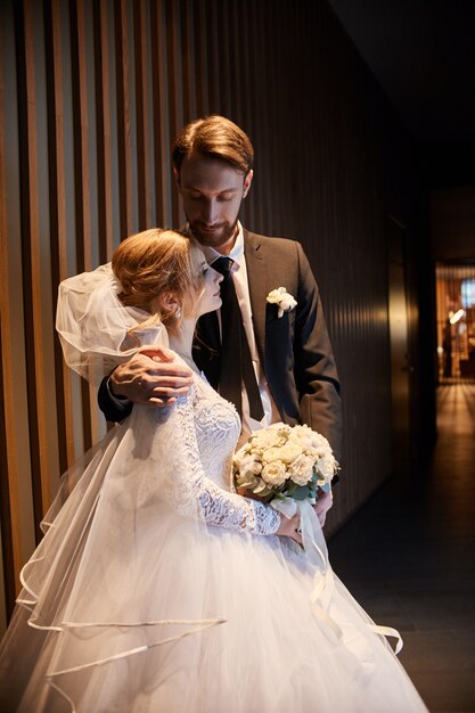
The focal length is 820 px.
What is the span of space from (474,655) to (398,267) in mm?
5990

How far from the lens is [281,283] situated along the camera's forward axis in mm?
2504

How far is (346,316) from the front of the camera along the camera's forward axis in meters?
6.47

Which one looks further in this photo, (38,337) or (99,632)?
(38,337)

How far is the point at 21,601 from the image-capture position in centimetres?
203

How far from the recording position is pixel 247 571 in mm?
2004

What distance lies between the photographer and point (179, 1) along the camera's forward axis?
11.9 feet

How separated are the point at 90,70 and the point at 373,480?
5.32 m

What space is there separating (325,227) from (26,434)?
3809 mm

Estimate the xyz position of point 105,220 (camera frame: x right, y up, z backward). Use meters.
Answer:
(-0.48, 0.49, -2.97)

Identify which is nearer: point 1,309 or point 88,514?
point 88,514

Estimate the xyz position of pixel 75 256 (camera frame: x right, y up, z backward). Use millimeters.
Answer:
(-561, 346, -2848)

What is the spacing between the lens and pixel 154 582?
6.13ft

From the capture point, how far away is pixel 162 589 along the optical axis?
6.12 feet

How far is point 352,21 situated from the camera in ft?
21.5

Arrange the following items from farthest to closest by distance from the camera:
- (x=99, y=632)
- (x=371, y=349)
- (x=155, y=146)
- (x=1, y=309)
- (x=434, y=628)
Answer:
(x=371, y=349), (x=434, y=628), (x=155, y=146), (x=1, y=309), (x=99, y=632)

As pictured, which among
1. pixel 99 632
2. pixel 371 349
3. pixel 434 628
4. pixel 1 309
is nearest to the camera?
pixel 99 632

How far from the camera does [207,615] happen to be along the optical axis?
190 cm

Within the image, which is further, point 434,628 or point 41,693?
point 434,628

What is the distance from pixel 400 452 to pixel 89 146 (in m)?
6.83

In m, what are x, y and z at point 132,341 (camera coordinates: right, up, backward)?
(-0.27, 0.04, -2.08)

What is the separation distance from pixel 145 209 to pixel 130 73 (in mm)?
523

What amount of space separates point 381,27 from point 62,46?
461 centimetres
